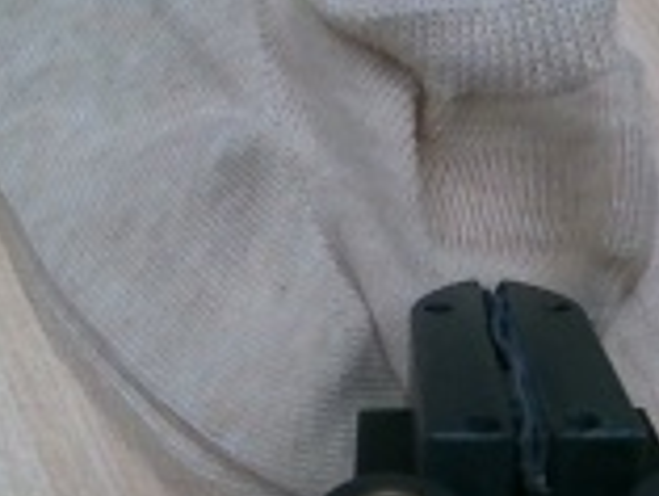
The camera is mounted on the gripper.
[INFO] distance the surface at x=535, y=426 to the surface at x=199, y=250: 54 mm
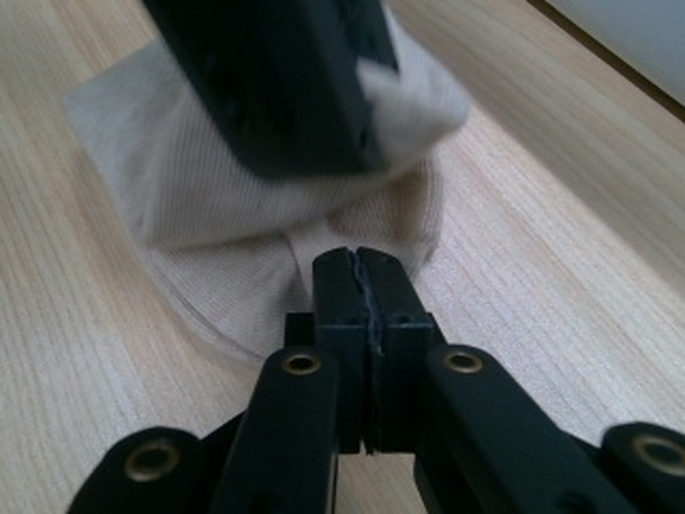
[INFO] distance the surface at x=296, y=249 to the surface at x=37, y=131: 93 mm
